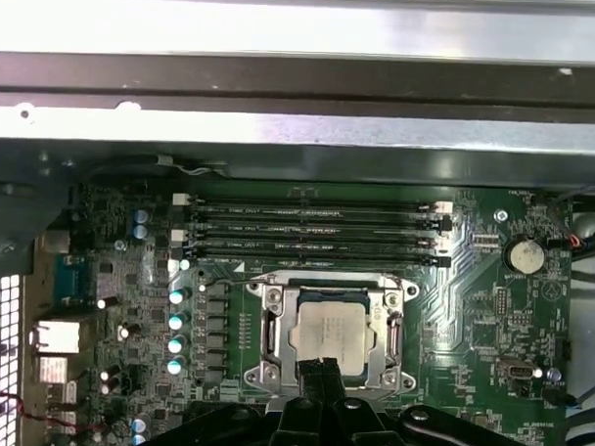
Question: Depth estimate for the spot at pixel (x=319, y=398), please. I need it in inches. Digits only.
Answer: 5

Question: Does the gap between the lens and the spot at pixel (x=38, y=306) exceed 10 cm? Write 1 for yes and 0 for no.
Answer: 1

